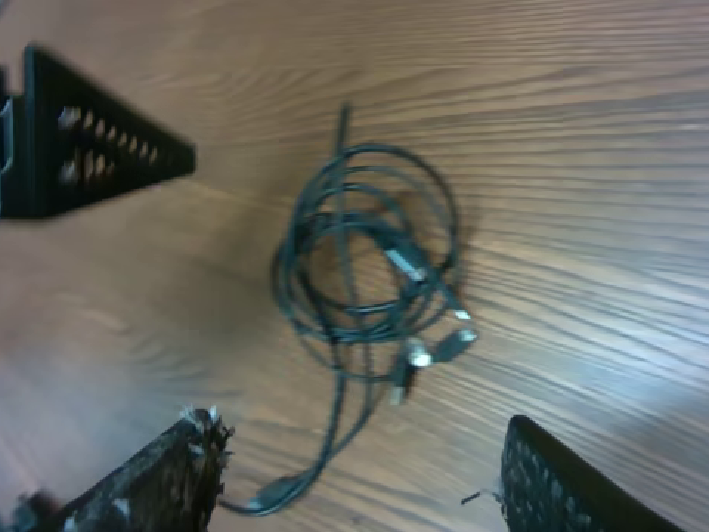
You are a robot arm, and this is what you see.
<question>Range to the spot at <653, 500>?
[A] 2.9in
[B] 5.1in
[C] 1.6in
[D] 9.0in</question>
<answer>D</answer>
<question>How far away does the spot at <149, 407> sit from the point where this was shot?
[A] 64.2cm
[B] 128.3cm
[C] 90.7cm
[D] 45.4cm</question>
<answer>D</answer>
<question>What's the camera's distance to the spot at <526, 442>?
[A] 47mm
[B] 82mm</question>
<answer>B</answer>
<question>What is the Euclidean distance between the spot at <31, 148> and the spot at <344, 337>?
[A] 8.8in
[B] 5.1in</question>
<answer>A</answer>
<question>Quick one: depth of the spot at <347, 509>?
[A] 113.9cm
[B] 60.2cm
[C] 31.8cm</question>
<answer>C</answer>
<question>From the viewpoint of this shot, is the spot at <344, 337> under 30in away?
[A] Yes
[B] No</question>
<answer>A</answer>
